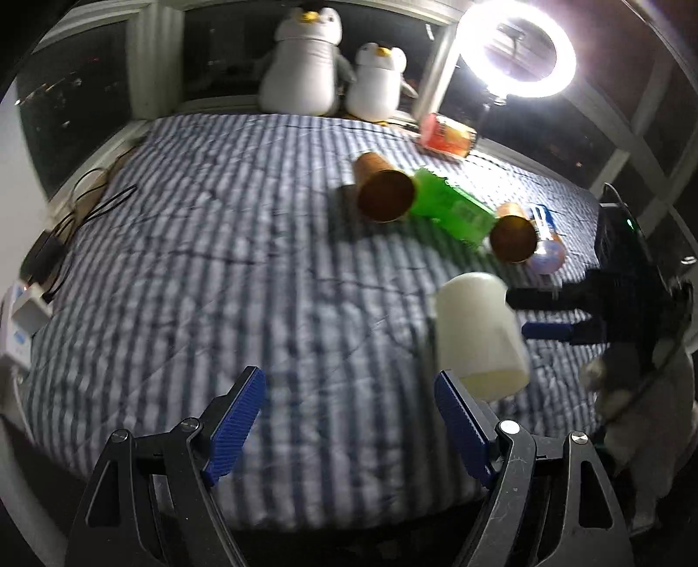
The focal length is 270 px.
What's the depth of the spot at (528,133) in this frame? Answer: 62.6 cm.
